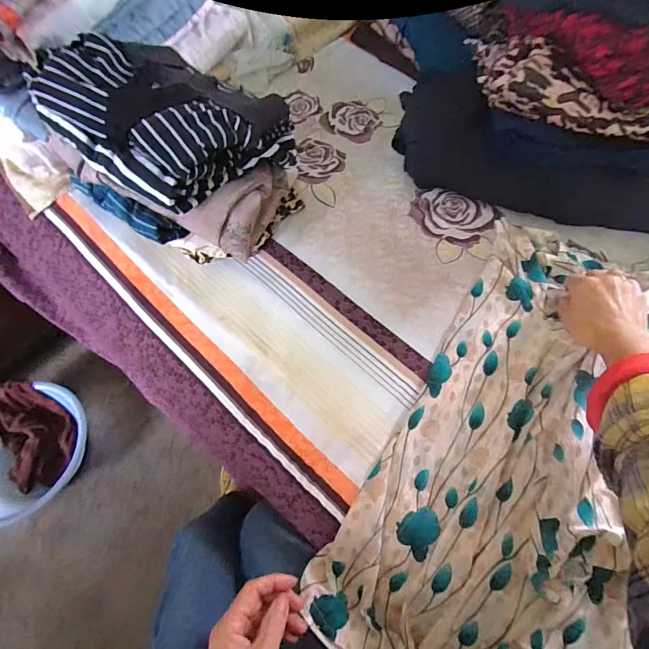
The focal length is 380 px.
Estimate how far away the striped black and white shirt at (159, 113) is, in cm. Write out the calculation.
Edges: (38, 50), (293, 165)
Physical size ≈ 36.1 cm
Size in the image = √((293 − 38)² + (165 − 50)²) = 280 px
Distance from the camera = focal length × physical size ÷ size in the image = 380 × 36.1 ÷ 280 = 49.0 cm
